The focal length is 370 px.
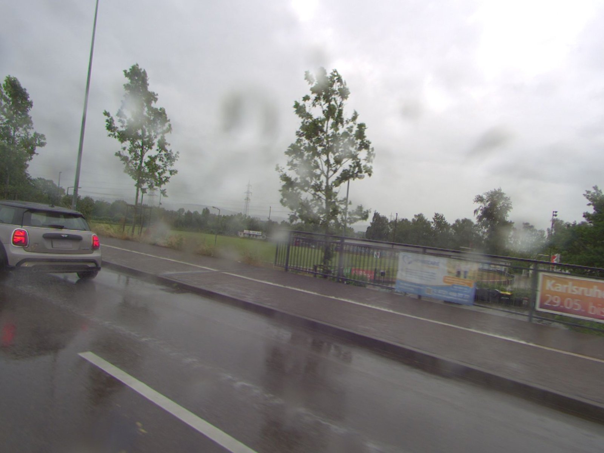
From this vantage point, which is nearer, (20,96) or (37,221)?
(37,221)

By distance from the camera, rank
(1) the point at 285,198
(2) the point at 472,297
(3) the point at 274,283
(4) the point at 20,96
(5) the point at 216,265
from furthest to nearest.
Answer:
(4) the point at 20,96 → (1) the point at 285,198 → (5) the point at 216,265 → (3) the point at 274,283 → (2) the point at 472,297

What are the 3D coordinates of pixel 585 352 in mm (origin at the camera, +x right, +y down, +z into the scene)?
(4500, 1929, 5632)

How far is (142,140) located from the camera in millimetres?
18375

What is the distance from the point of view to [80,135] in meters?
20.0

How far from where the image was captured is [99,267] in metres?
7.26

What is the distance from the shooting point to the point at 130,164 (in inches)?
752

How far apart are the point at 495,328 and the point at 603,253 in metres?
29.0

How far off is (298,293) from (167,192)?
45.2 ft

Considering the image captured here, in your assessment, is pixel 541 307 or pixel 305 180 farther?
pixel 305 180

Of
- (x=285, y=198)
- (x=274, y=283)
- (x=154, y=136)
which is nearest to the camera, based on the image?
(x=274, y=283)

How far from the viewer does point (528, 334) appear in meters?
6.54

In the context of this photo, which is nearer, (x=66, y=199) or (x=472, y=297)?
(x=472, y=297)

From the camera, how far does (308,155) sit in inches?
504

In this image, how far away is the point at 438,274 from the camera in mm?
8977

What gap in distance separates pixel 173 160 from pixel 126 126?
2642 millimetres

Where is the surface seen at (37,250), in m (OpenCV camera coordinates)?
(-4.43, 0.40, 6.52)

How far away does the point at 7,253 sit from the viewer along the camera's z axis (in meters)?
6.34

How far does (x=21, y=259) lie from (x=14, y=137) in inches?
932

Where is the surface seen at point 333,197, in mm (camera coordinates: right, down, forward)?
(1036, -895, 11931)

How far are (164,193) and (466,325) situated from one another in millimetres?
16716

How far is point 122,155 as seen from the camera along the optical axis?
18.6 meters

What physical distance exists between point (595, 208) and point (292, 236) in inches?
1234
